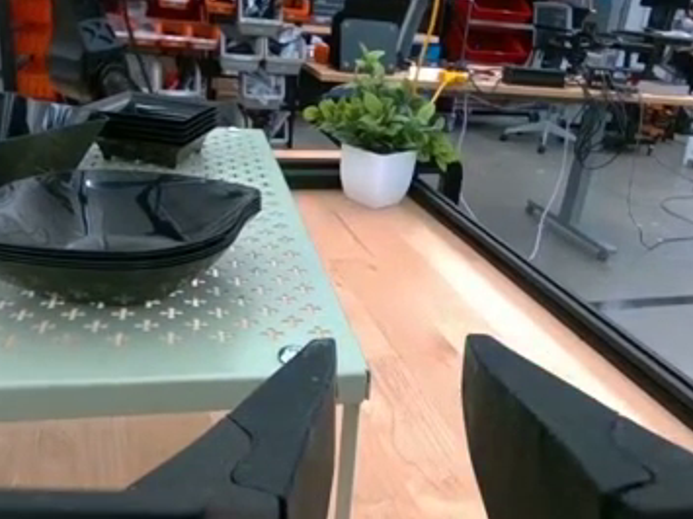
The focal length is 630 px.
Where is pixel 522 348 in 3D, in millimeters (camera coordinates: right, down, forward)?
(137, 69, 495)

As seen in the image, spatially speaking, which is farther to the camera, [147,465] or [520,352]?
[520,352]

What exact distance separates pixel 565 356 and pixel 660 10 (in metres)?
4.316

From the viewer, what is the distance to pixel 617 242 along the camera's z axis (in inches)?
126.53

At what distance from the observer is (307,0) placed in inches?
96.11

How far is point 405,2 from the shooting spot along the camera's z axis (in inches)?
99.17

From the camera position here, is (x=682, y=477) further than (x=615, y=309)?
No

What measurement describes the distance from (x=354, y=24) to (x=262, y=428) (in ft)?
8.209

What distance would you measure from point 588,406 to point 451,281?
20.78 inches

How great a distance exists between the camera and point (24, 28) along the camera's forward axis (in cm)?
247.0

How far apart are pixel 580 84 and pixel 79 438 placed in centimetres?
294.2

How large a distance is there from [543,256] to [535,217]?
476 mm

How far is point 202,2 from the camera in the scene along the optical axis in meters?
2.240

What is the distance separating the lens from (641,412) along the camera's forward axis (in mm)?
429

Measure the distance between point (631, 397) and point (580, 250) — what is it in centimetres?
280.5

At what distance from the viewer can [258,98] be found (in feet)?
7.687

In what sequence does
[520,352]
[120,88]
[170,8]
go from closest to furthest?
1. [520,352]
2. [120,88]
3. [170,8]

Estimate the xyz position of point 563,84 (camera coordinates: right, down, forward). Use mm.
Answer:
(972, -786, 2831)

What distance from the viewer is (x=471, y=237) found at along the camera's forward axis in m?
0.690

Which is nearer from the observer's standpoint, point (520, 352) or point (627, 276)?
point (520, 352)

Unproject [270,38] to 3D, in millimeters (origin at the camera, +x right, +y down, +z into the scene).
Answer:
(-282, -816, 2302)

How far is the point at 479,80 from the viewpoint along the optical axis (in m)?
2.630

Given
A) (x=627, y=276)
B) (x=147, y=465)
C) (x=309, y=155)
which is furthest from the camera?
(x=627, y=276)
